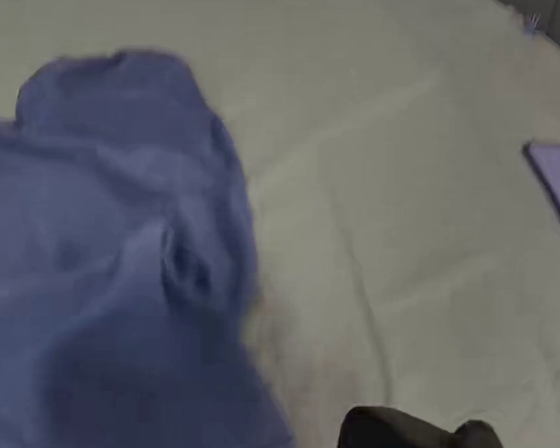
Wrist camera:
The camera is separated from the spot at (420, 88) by 38.2 centimetres.
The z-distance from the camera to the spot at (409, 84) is 38.5 centimetres.
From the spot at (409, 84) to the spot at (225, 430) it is 36.7 centimetres.
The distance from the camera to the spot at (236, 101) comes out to 33.6 centimetres.
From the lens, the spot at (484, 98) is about 39.1 centimetres away.
